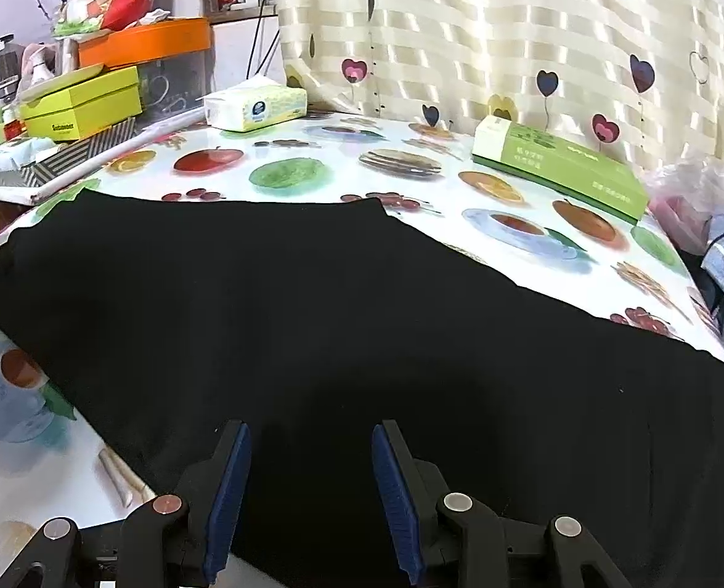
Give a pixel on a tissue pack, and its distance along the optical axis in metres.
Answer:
(256, 103), 0.480 metres

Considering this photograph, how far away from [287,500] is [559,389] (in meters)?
0.137

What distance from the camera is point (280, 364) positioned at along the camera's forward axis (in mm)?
171

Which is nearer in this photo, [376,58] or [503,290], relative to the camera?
[503,290]

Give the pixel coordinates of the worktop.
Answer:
(525,230)

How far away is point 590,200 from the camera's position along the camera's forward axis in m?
0.401

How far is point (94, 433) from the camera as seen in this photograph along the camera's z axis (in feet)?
0.440

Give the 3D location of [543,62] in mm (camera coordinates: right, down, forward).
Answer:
(296, -367, 463)

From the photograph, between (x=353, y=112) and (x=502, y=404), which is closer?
(x=502, y=404)

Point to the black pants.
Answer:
[348, 341]

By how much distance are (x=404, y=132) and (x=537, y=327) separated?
1.385 ft

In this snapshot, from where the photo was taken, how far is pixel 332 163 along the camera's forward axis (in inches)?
15.56

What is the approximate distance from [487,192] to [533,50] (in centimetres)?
32.4

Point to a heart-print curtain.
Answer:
(525,15)

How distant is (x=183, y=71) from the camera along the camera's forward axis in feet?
2.069

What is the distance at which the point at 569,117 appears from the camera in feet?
1.656

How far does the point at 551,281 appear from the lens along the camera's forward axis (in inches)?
10.13

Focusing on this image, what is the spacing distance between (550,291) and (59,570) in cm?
28.7

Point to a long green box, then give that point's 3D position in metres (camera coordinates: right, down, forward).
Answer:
(556, 173), at (0.243, -0.151, 0.407)

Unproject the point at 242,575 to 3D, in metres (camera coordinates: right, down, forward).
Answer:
(-0.039, 0.098, 0.100)

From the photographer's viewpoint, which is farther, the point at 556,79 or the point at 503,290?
the point at 556,79

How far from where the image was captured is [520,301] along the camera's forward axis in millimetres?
214
